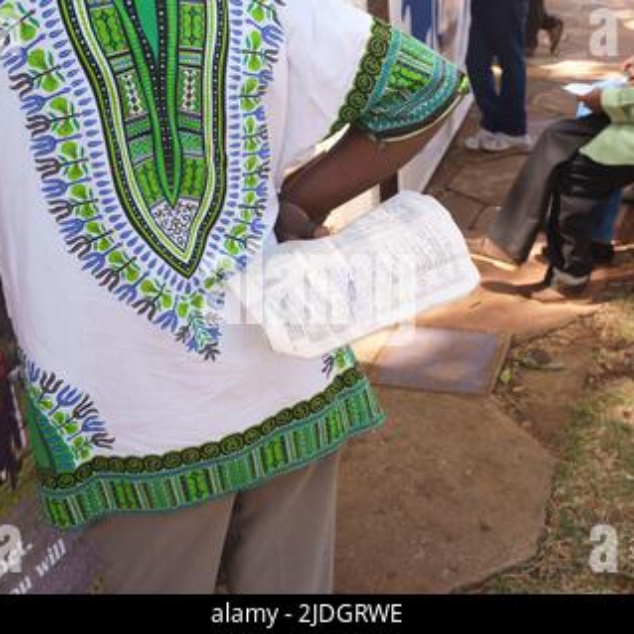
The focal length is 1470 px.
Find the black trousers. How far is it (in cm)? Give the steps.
Position in the image: (561, 195)
Edges: (521, 261), (607, 118)
Apparent size = √((607 − 521)² + (261 − 118)²) = 167 px
True size ≈ 47.9 cm
Distance from the camera = focal length × true size ÷ apparent size = 1470 × 47.9 ÷ 167 = 421.6 cm
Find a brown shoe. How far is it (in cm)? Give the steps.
Position in the image: (491, 255)
Edges: (468, 241), (517, 267)
Apparent size = √((517 − 468)² + (267 − 241)²) = 55 px
True size ≈ 17.2 cm
Distance from the camera = focal length × true size ÷ apparent size = 1470 × 17.2 ÷ 55 = 459.7 cm
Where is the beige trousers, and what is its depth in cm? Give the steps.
Position in the image: (229, 541)
Edges: (102, 563), (334, 521)
Apparent size = √((334 − 102)² + (563 − 521)²) = 236 px
True size ≈ 38.4 cm
Distance from the camera = focal length × true size ÷ apparent size = 1470 × 38.4 ÷ 236 = 239.2 cm
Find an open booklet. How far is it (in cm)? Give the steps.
Position in the image: (356, 277)
Edges: (243, 317), (464, 241)
Apparent size = √((464 − 243)² + (317 − 241)²) = 234 px
True size ≈ 34.3 cm
Distance from the camera = focal length × true size ÷ apparent size = 1470 × 34.3 ÷ 234 = 215.5 cm
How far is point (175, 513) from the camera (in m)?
2.28
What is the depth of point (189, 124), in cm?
210.3
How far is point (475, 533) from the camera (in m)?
3.26
